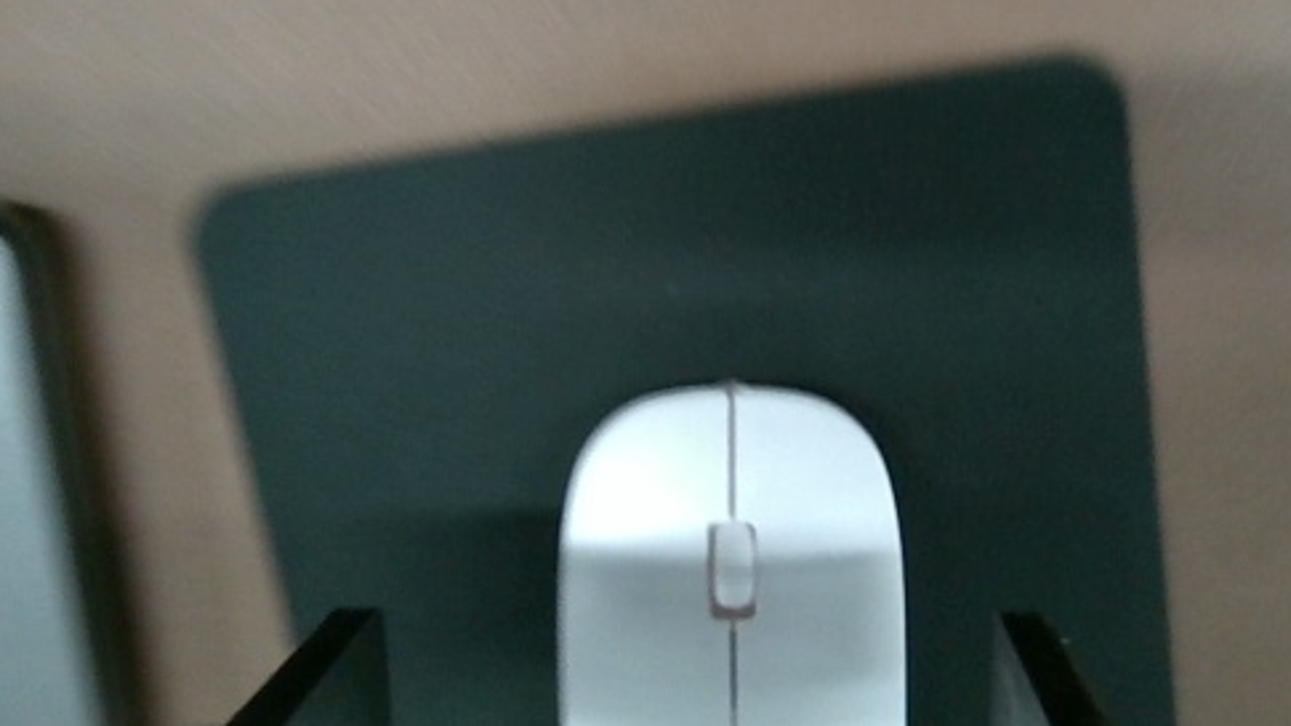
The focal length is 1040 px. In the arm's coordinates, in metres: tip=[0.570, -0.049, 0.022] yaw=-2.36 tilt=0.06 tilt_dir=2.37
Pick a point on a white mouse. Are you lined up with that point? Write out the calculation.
White mouse: pixel (730, 615)
Where the gripper would land: (691, 652)
Offset right in the image ≈ 0.007 m
Offset up in the image ≈ 0.006 m
Image right, in the arm's axes = (cos(yaw), sin(yaw)) = (cos(-2.36), sin(-2.36)) = (-0.710, -0.704)
Image up, in the arm's axes = (-sin(yaw), cos(yaw)) = (0.704, -0.710)
Move = offset right * image right + offset up * image up = 0.007 * (-0.710, -0.704) + 0.006 * (0.704, -0.710) = (-0.001, -0.009) m
Goal = tip + move = (0.570, -0.049) + (-0.001, -0.009) = (0.569, -0.058) m
Length of the move = sqrt((-0.001)^2 + (-0.009)^2) = 0.009 m
Lined up (within 0.02 m)? 0.009 < 0.02, so yes
